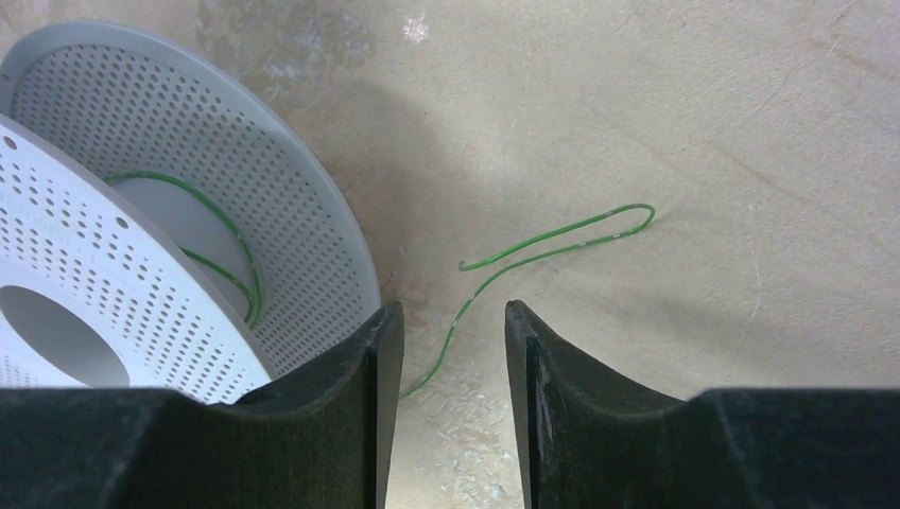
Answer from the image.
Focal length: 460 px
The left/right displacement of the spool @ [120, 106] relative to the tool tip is 13.0 cm to the left.
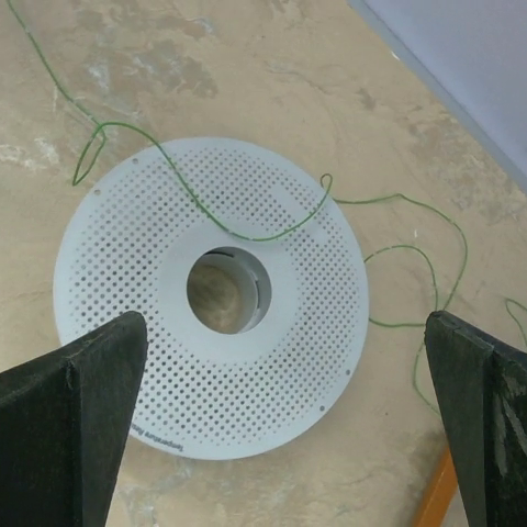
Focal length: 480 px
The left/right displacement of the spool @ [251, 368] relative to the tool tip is 2.2 cm to the left.
